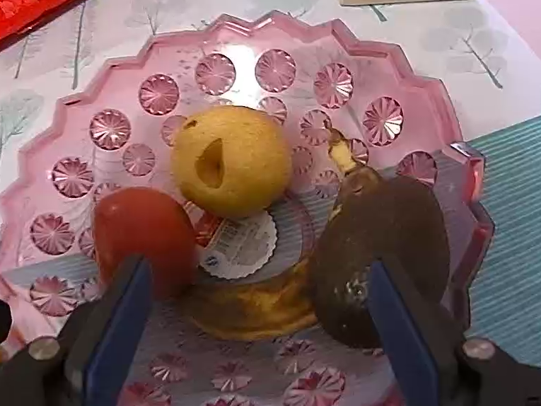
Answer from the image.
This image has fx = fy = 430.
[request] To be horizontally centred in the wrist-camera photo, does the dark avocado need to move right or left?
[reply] Left.
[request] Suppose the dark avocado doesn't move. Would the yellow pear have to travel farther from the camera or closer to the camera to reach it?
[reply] Closer.
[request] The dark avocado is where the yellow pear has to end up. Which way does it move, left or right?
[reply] Right.
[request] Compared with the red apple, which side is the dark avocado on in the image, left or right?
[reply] Right.
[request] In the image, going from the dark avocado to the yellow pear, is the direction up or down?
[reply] Up.
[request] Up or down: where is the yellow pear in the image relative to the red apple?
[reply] Up.
